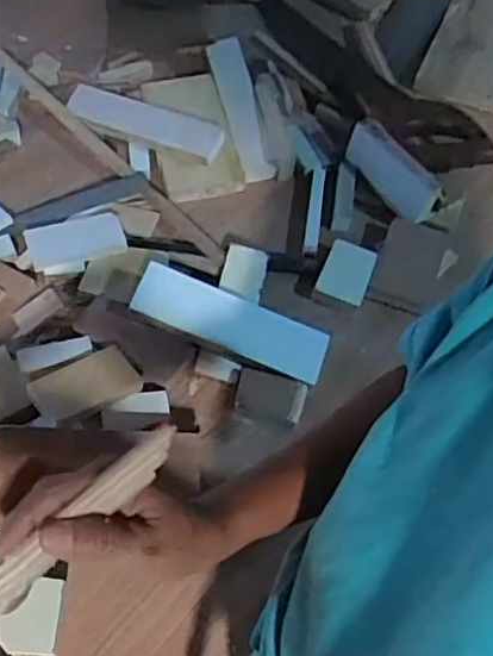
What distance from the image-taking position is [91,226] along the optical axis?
746 mm

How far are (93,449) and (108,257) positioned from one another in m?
0.236

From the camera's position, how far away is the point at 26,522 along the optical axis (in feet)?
0.939

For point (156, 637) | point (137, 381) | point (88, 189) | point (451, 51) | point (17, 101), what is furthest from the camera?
point (451, 51)

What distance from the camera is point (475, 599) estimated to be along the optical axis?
25.5 centimetres

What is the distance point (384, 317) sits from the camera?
75.4 cm

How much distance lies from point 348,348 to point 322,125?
0.295m

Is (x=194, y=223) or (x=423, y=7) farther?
(x=423, y=7)

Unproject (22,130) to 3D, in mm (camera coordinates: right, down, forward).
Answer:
(-283, -243, 857)

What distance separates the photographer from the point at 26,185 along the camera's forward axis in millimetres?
816

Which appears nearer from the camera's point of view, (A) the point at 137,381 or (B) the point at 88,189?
(A) the point at 137,381

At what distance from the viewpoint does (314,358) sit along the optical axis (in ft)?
2.268

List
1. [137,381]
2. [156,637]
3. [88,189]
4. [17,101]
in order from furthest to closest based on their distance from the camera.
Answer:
[17,101], [88,189], [137,381], [156,637]

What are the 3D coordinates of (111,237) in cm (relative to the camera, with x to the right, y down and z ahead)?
(-15.0, -9.6, 74.5)

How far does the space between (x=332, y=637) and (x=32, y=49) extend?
2.900 feet

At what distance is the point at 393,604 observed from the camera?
287mm

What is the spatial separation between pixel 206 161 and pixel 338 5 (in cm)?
36.0

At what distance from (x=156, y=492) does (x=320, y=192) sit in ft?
1.872

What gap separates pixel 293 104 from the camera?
0.897 m

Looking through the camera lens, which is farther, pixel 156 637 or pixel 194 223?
pixel 194 223

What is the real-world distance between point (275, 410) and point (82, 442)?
0.196 meters

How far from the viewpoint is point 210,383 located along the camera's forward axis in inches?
26.66

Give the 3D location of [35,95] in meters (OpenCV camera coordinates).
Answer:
(-0.269, -0.287, 0.872)
